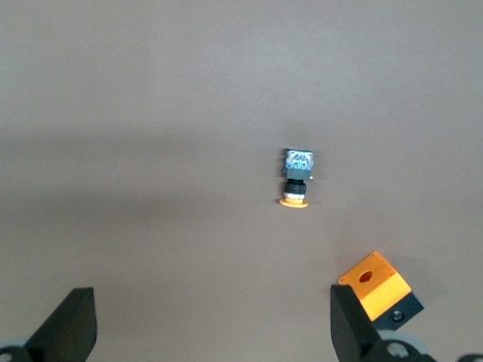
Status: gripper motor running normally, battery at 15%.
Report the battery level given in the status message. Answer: 15%
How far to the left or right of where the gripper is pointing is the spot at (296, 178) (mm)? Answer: 91 to the right
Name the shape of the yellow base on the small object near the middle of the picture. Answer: Round, like a disc
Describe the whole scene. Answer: A mostly empty, grey-beige surface fills the view, with soft shadows on the left side. A small blue, black and yellow item sits on it to the right of centre. Black gripper parts reach in from the bottom corners, and an orange piece with a hole is at the lower right.
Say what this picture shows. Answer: A small object with a yellow base, a dark middle and a light blue patterned top lies on a plain grey-beige surface, with dark gripper parts and an orange block at the lower edge.
